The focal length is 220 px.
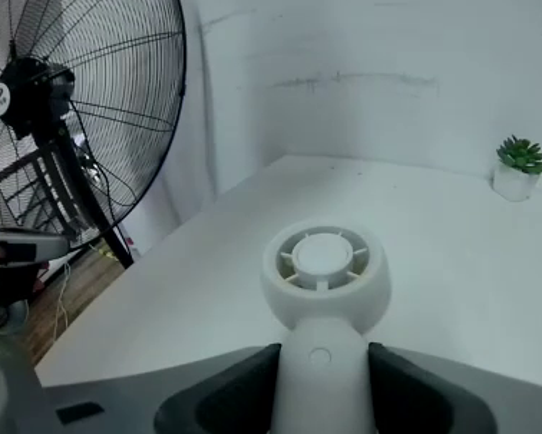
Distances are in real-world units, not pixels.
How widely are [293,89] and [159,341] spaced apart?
1.295 ft

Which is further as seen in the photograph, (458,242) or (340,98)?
(340,98)

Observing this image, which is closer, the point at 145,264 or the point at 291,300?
the point at 291,300

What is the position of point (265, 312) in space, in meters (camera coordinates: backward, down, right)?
(-0.135, 0.062, -0.005)

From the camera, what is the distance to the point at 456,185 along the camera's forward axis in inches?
9.26

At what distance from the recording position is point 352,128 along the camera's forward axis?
33.6 cm

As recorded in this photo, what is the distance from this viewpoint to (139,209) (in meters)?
0.725

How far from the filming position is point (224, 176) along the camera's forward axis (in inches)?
21.59

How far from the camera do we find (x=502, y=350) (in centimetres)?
6.5

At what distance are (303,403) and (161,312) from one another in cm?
12.6

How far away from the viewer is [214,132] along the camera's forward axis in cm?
49.8

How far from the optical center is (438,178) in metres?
0.258

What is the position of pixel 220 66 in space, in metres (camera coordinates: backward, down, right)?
(-0.409, -0.301, -0.114)

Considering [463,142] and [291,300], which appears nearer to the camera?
[291,300]

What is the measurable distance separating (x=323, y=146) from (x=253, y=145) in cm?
15.5

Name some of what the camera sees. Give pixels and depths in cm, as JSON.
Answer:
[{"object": "handle", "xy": [324, 404], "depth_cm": 6.2}]

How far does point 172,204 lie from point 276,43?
0.559 meters

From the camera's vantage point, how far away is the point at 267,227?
0.221 meters
